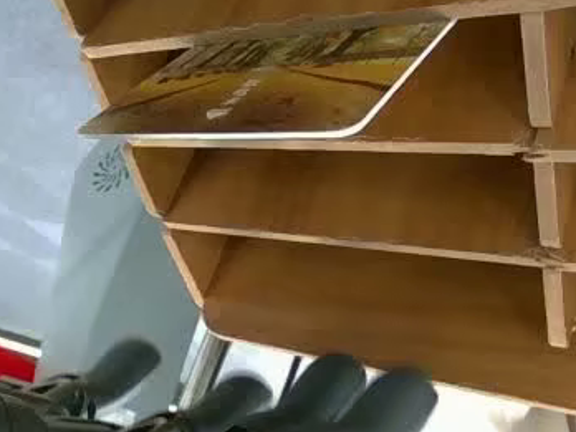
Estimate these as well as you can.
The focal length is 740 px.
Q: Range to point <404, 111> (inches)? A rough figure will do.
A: Close to 6 in.
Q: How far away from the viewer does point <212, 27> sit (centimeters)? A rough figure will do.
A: Around 16 cm.
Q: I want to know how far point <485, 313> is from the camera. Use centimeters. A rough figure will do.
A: About 19 cm from the camera.
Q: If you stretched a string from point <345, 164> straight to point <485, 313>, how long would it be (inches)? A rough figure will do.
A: Around 2 in.
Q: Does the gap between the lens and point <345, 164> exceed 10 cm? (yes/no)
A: yes
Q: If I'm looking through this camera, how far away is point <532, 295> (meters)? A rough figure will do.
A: Point <532, 295> sits about 0.19 m away.
